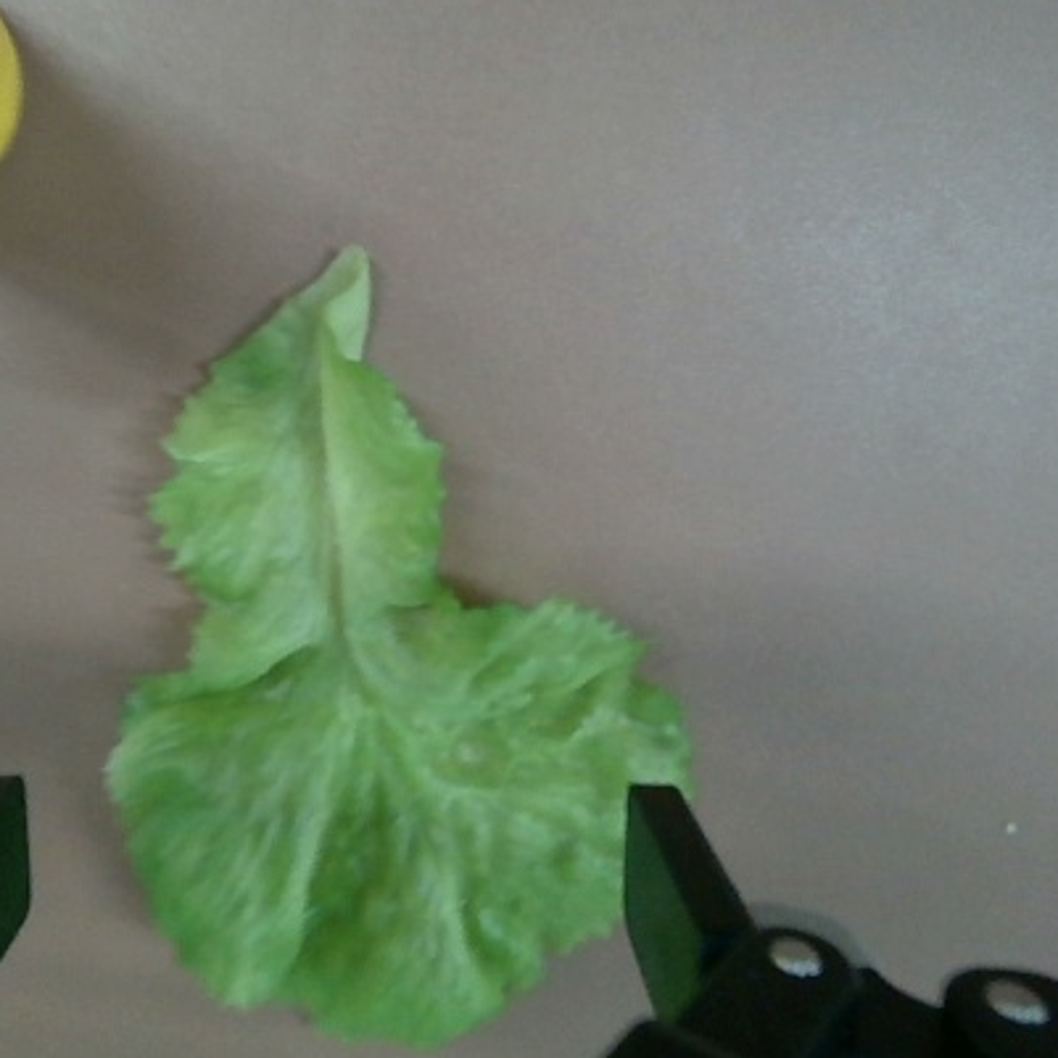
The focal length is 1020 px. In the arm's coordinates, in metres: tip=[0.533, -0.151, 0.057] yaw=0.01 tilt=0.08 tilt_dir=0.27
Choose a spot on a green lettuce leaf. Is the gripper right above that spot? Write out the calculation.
Green lettuce leaf: pixel (370, 798)
Spot straight below the gripper: (331, 706)
Gap right in the image ≈ 0.008 m
Gap up in the image ≈ -0.021 m
Image right, in the arm's axes = (cos(yaw), sin(yaw)) = (cos(0.01), sin(0.01)) = (1.000, 0.010)
Image up, in the arm's axes = (-sin(yaw), cos(yaw)) = (-0.010, 1.000)
Move = gap right × image right + gap up × image up = 0.008 × (1.000, 0.010) + (-0.021) × (-0.010, 1.000) = (0.008, -0.021) m
Goal = tip + move = (0.533, -0.151) + (0.008, -0.021) = (0.541, -0.172) m
Distance to move = √(0.008² + (-0.021)²) = 0.022 m
Lined up (within 0.02 m)? 0.022 ≥ 0.02, so no
